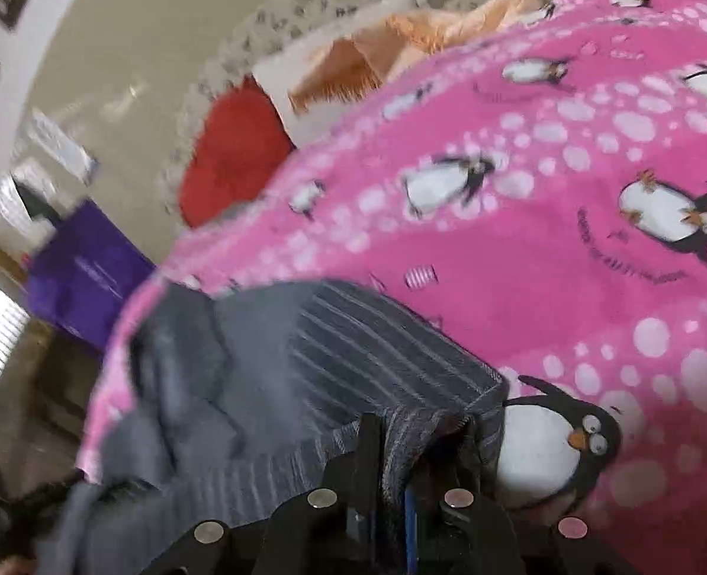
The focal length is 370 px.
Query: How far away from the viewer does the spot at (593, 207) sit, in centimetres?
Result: 12.5 cm.
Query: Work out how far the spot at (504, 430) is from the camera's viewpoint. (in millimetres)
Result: 110 mm.
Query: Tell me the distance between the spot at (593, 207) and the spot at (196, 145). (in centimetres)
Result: 88.8 cm.
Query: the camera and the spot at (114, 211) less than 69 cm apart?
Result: No.
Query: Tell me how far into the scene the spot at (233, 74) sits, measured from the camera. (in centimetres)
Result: 77.6 cm.
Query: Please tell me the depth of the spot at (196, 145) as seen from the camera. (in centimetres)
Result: 79.8 cm.
